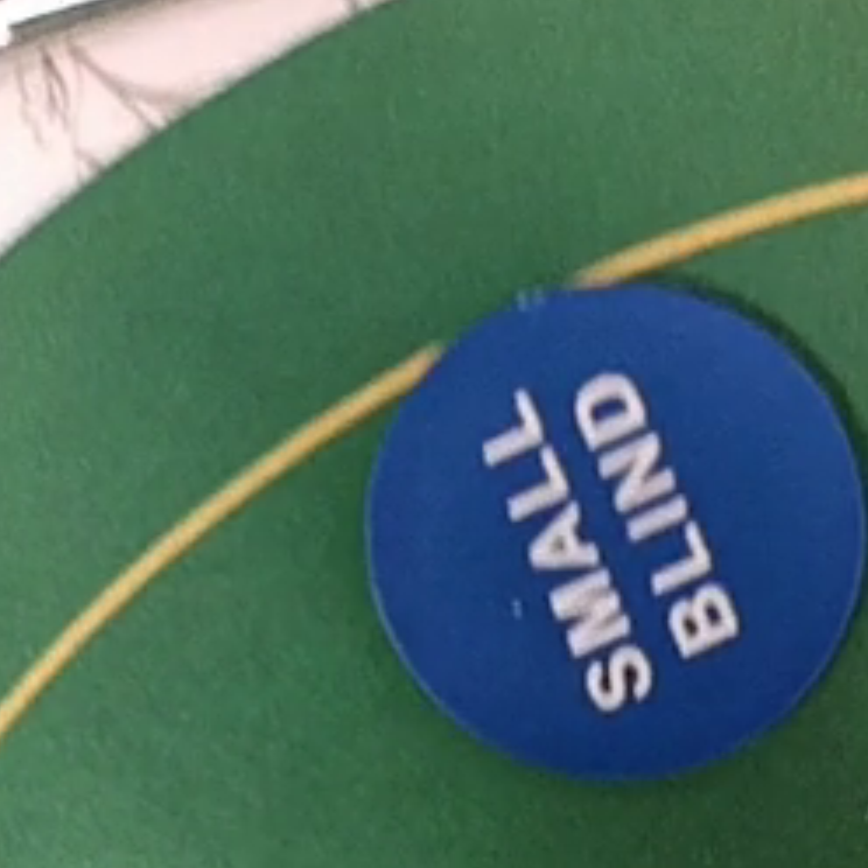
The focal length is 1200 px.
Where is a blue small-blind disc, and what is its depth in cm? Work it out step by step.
Location: (617, 519)
Edges: (369, 532), (866, 532)
Size in the image = 866 - 369 = 497 px
Actual size: about 4.9 cm
Depth = focal length * actual size / size in the image = 1200 * 4.9 / 497 = 11.8 cm
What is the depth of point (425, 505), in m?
0.115
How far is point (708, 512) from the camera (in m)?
0.114
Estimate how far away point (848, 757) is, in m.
0.118
